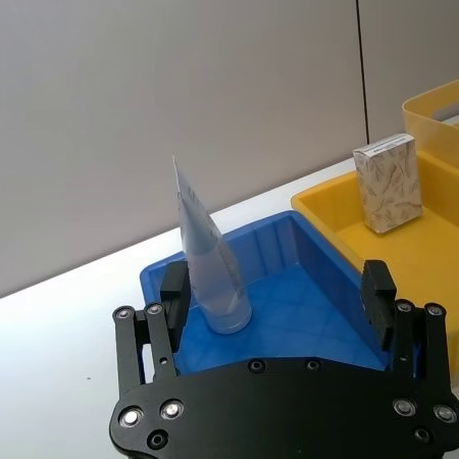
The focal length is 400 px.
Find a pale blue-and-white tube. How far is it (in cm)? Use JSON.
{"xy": [210, 271], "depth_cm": 35.4}
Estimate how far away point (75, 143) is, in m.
0.509
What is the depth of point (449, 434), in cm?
9.7
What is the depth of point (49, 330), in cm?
48.1
